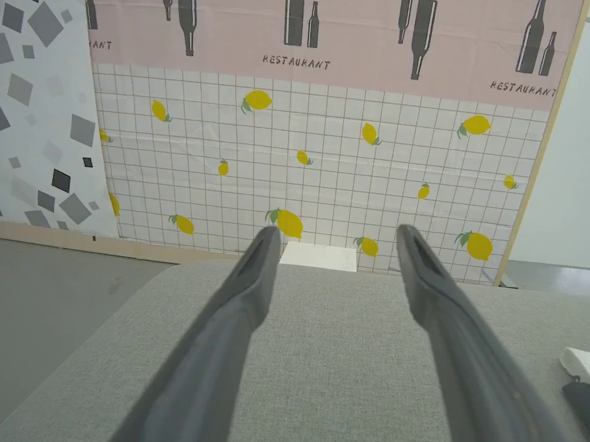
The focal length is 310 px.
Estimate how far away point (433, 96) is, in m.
0.801
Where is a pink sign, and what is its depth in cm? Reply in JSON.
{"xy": [472, 50], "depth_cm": 75.7}
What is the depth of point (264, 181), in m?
0.921
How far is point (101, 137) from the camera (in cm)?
90.3
